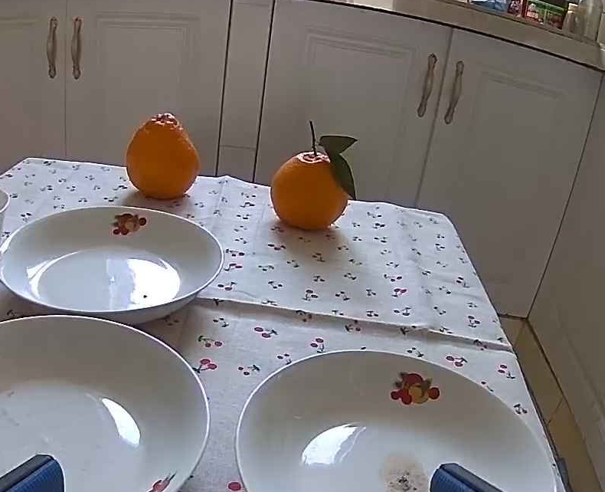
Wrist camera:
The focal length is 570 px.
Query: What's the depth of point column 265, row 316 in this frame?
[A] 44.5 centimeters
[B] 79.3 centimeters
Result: A
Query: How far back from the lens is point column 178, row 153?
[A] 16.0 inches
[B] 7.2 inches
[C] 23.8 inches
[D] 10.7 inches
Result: C
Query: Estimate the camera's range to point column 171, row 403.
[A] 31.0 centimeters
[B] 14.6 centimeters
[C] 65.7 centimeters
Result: A
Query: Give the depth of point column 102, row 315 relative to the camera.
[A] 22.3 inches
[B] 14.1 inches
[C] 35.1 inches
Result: B
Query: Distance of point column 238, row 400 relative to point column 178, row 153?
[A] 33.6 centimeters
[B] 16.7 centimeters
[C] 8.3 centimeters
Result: A
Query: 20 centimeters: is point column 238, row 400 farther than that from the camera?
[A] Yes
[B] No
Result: A
